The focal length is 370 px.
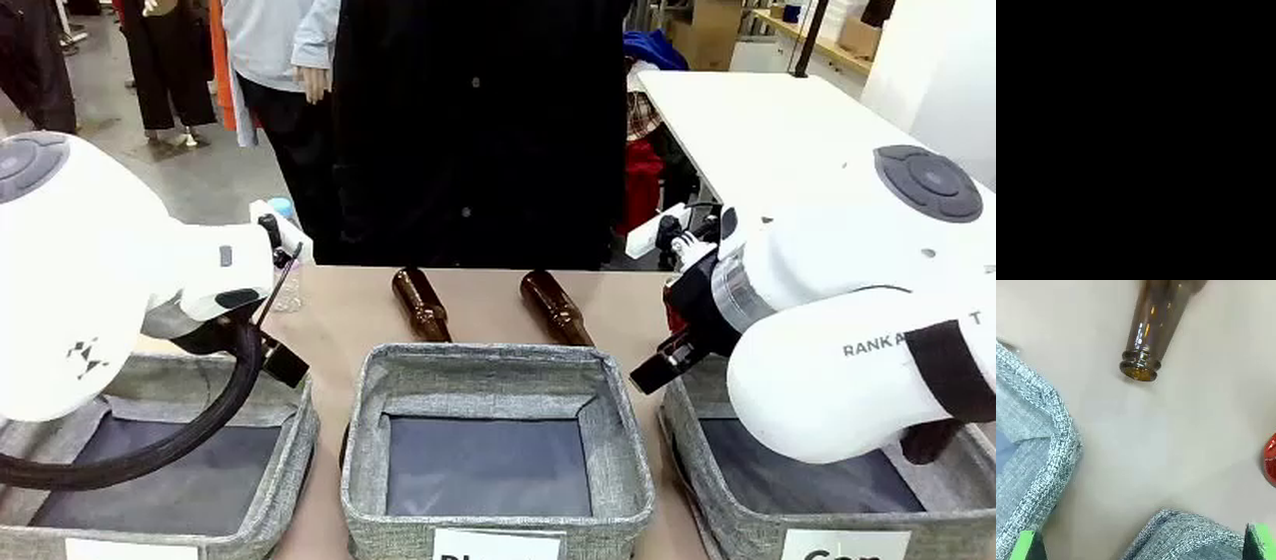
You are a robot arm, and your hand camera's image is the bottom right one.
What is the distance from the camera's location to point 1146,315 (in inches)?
9.41

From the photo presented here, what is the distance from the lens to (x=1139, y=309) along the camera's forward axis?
0.798 feet

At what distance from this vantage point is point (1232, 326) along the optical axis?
28.7cm

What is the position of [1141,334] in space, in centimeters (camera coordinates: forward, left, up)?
(23.7, -0.4, 5.6)

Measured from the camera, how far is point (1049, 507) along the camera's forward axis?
0.17 m

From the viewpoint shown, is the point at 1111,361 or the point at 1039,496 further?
the point at 1111,361

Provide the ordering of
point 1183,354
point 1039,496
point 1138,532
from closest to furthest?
point 1039,496
point 1138,532
point 1183,354

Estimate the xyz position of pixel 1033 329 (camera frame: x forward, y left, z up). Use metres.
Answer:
(0.262, 0.076, 0.068)

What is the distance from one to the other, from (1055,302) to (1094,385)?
2.86 inches

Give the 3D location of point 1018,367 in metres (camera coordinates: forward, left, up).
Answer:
(0.163, 0.054, 0.024)

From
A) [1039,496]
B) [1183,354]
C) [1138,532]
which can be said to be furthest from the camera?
[1183,354]

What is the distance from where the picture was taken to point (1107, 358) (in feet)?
0.87

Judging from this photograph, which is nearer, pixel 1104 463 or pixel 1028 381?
pixel 1028 381

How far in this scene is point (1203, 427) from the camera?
0.878 ft

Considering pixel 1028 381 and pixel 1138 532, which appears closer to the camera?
pixel 1028 381

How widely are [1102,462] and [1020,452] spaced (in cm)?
5.7

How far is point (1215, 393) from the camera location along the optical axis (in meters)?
0.27

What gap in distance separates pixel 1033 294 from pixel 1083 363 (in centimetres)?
7.0

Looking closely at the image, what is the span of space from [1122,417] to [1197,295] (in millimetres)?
119

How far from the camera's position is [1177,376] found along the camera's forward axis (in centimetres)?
27.2

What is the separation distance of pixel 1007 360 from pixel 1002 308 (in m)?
0.12

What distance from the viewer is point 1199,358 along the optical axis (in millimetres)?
277

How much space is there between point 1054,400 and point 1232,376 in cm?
16.5
